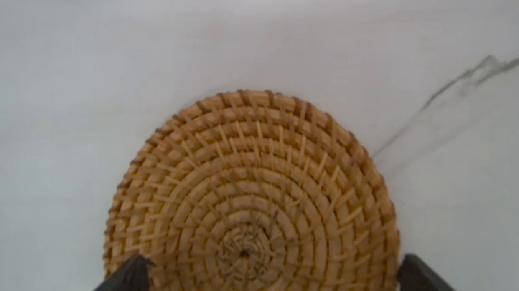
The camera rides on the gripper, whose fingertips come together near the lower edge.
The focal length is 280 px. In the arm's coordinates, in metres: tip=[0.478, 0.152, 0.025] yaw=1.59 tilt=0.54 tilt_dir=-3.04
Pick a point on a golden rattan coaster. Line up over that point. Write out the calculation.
Golden rattan coaster: at (253, 221)
Spot straight below the gripper: (273, 275)
Gap right in the image ≈ -0.007 m
Gap up in the image ≈ 0.017 m
Image right, in the arm's axes = (cos(yaw), sin(yaw)) = (cos(1.59), sin(1.59)) = (-0.019, 1.000)
Image up, in the arm's axes = (-sin(yaw), cos(yaw)) = (-1.000, -0.019)
Move = gap right · image right + gap up · image up = -0.007 · (-0.019, 1.000) + 0.017 · (-1.000, -0.019) = (-0.017, -0.007) m
New position = tip + move = (0.478, 0.152) + (-0.017, -0.007) = (0.461, 0.145) m
Length of the move = √((-0.017)² + (-0.007)²) = 0.018 m
Already lined up (within 0.02 m)? 0.018 < 0.02, so yes
